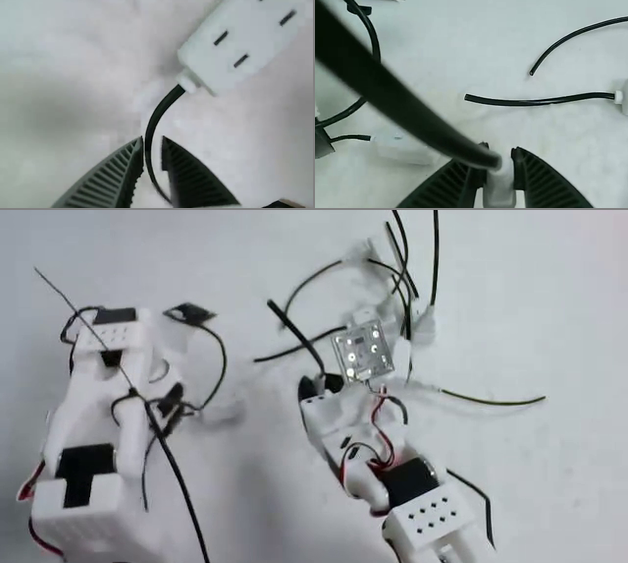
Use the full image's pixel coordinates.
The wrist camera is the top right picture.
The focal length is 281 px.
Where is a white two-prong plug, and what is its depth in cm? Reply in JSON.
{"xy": [500, 194], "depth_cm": 12.3}
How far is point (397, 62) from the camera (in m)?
0.298
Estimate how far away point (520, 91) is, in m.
0.257
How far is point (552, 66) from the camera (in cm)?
26.7
